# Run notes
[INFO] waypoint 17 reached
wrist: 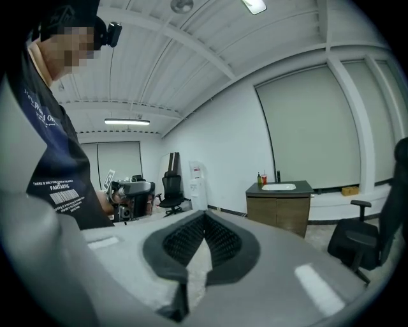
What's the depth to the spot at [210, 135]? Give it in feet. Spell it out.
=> Seven feet
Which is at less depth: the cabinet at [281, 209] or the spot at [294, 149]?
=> The cabinet at [281, 209]
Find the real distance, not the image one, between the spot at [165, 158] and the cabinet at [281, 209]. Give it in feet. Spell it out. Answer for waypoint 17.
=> Eleven feet
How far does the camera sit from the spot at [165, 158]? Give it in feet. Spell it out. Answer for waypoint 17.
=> Eleven feet
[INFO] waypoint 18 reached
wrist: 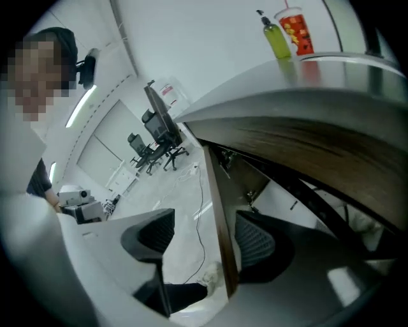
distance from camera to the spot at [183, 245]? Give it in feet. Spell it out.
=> Two feet
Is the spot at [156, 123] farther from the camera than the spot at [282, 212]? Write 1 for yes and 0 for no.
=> 1
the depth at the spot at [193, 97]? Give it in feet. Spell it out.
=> Four feet
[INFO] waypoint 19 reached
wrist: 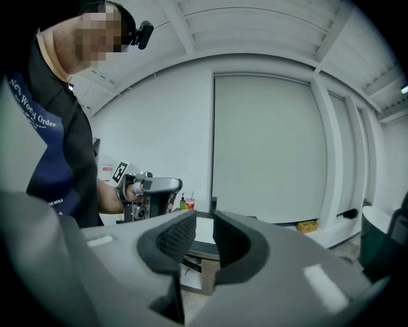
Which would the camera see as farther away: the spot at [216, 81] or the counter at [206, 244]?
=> The spot at [216, 81]
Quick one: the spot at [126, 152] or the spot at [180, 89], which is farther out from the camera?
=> The spot at [126, 152]
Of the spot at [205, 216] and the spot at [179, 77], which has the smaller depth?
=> The spot at [205, 216]
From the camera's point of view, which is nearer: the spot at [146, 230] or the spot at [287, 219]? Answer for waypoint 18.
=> The spot at [146, 230]
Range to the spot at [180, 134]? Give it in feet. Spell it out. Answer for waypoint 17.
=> Ten feet
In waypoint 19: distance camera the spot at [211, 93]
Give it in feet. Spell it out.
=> Three feet
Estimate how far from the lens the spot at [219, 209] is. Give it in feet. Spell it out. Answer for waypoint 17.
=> Seven feet
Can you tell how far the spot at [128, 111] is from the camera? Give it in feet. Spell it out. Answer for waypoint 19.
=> Four feet
